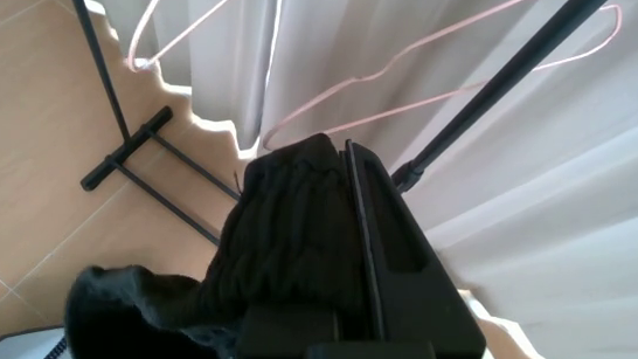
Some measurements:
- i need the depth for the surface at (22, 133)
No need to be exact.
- 123 cm
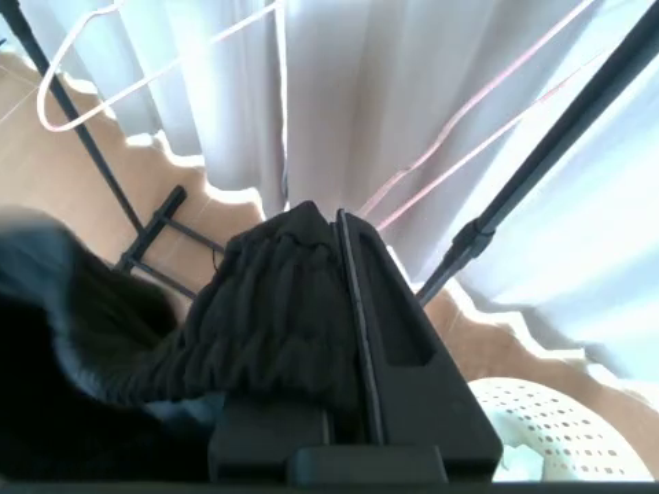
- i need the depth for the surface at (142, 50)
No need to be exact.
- 100 cm
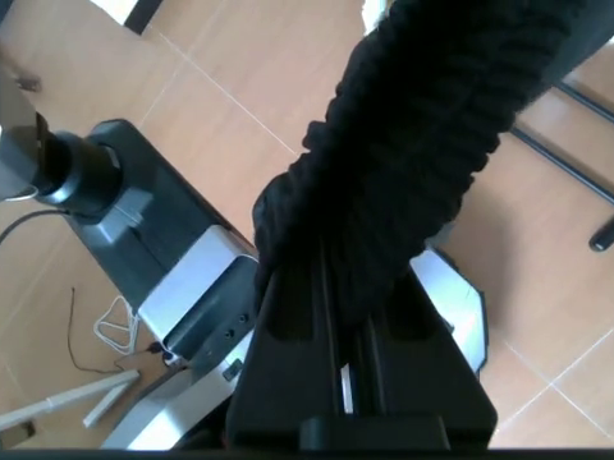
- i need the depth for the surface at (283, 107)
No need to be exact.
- 144 cm
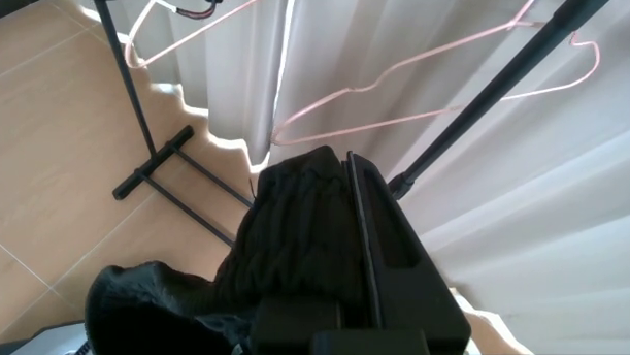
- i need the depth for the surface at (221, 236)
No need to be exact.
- 124 cm
